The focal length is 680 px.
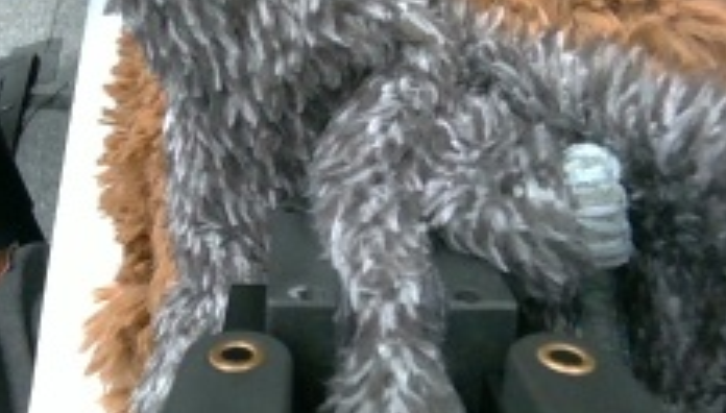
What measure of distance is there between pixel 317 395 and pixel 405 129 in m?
0.036

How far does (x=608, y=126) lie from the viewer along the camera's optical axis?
0.315 ft

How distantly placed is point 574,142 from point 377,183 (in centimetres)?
2.9

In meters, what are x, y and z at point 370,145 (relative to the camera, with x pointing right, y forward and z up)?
(0.001, 0.089, 0.008)

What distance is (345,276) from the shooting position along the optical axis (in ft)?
0.263

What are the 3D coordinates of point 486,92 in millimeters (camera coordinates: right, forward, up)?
(18, 101, 17)

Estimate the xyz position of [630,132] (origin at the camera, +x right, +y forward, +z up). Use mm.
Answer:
(35, 95, 10)

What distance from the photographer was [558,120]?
0.322 ft

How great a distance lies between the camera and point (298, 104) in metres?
0.096

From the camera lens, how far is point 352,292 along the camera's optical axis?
0.078m

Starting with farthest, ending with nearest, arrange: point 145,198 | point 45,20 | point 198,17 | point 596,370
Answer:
point 45,20 → point 145,198 → point 198,17 → point 596,370

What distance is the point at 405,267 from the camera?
79 millimetres

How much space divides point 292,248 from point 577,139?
4.3 cm

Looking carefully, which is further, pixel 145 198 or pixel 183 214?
pixel 145 198

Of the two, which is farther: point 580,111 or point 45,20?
point 45,20

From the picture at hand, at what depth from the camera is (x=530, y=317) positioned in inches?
3.59

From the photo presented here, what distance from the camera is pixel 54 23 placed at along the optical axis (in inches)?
57.66

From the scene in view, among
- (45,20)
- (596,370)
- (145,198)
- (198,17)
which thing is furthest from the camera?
(45,20)

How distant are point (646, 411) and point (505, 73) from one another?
5.3cm

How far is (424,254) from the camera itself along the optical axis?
82 millimetres
